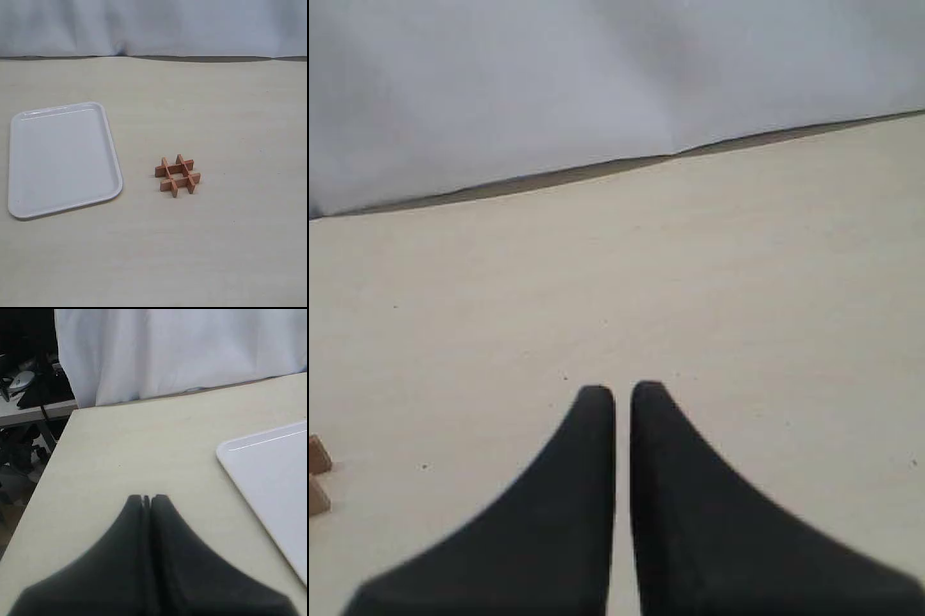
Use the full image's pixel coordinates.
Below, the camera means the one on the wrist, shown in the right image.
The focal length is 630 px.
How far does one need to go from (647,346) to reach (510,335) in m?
0.10

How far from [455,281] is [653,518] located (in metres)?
0.49

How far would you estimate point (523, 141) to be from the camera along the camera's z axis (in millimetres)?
658

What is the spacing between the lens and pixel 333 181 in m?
0.67

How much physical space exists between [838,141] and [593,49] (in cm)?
26.7

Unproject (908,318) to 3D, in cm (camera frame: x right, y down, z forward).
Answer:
(18.8, 0.7, 41.8)

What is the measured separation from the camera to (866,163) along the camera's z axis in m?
0.60

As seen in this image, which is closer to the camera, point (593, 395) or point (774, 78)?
point (593, 395)

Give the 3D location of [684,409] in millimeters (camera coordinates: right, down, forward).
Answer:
(40, 60, 382)

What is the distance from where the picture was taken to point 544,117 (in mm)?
645

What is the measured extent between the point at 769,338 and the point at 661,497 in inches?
14.04

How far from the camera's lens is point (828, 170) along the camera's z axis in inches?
23.82

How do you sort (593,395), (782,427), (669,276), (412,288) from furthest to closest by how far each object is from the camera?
(412,288)
(669,276)
(782,427)
(593,395)

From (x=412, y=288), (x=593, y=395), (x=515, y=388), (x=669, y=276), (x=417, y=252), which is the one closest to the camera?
(x=593, y=395)

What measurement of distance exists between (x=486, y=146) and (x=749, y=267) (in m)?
0.32

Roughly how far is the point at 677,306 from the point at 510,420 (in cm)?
14.9

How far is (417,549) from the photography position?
0.33 metres

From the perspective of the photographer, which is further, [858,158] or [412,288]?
[858,158]

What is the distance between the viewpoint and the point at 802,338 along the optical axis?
1.368ft

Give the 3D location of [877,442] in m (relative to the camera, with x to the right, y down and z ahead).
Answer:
(0.136, 0.070, 0.343)

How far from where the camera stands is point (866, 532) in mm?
302

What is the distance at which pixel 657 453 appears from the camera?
0.09 m

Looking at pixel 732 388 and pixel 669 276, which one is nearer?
pixel 732 388
